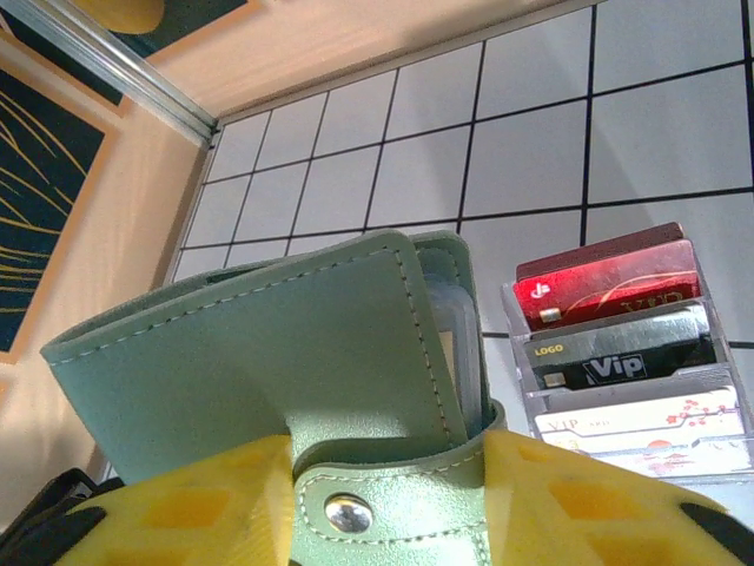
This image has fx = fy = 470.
<question>where's the pale green card holder seen at (260, 354) from the tool tip, lateral vertical and depth</question>
<answer>0.021 m to the left, 0.029 m up, 0.005 m back</answer>
<question>In this image, is the credit cards seen at (613, 354) less than 0.1 m from the tips of the fingers?</question>
<answer>nope</answer>
